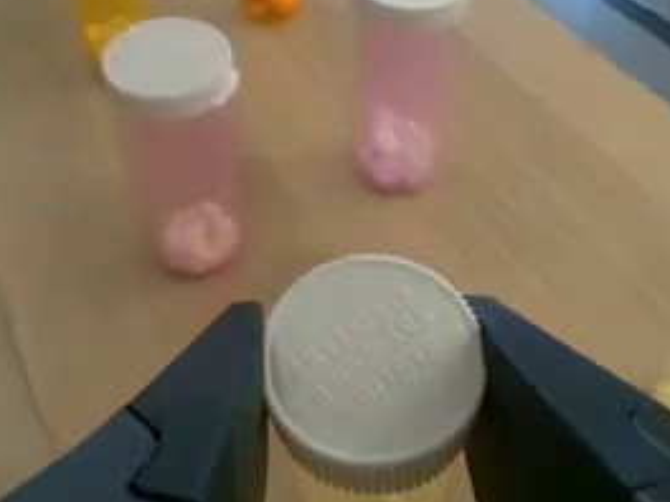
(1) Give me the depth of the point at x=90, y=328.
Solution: The camera is 19.6 cm from the point at x=90, y=328.
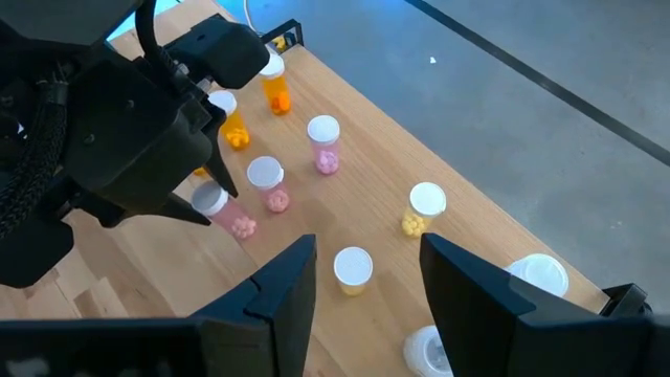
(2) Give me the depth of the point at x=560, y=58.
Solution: The camera is 174.8 cm from the point at x=560, y=58.
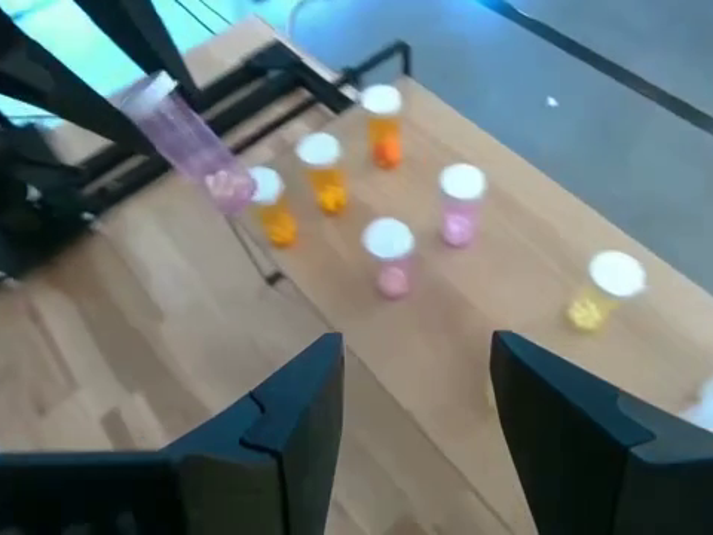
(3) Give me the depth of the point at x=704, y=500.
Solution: The camera is 4.4 cm from the point at x=704, y=500.
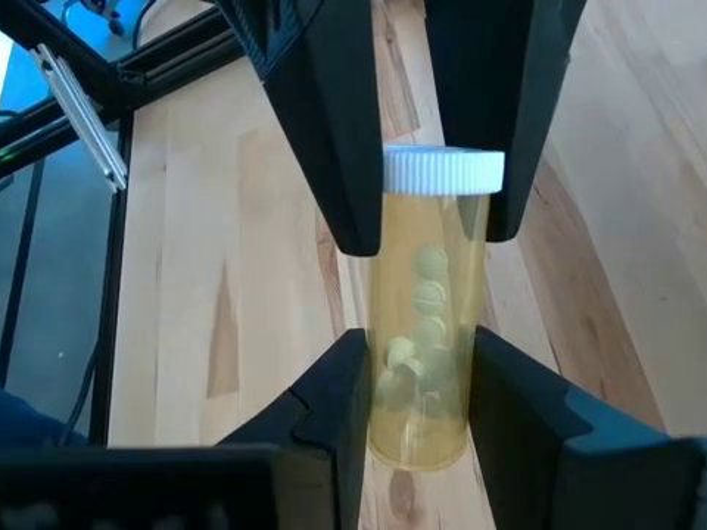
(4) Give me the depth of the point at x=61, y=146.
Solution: The camera is 58.8 cm from the point at x=61, y=146.
